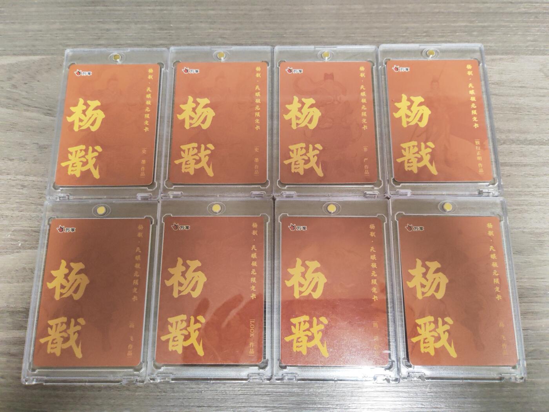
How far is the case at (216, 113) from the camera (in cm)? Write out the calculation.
Edge pixels: (216, 47), (216, 196)
Physical size ≈ 10.0 cm
Size in pixels = 196 − 47 = 149 px
Focal length ≈ 430 px
Depth = focal length × physical size ÷ size in pixels = 430 × 10.0 ÷ 149 = 28.9 cm
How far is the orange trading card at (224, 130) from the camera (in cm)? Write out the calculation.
Edge pixels: (217, 61), (217, 184)
Physical size ≈ 8.2 cm
Size in pixels = 184 − 61 = 123 px
Depth = focal length × physical size ÷ size in pixels = 430 × 8.2 ÷ 123 = 28.7 cm
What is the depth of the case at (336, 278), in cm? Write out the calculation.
Edge pixels: (335, 197), (335, 380)
Physical size ≈ 11.1 cm
Size in pixels = 380 − 197 = 183 px
Depth = focal length × physical size ÷ size in pixels = 430 × 11.1 ÷ 183 = 26.1 cm
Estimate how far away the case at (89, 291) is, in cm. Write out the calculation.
Edge pixels: (95, 200), (82, 384)
Physical size ≈ 11.2 cm
Size in pixels = √((95 − 82)² + (384 − 200)²) = 184 px
Depth = focal length × physical size ÷ size in pixels = 430 × 11.2 ÷ 184 = 26.2 cm
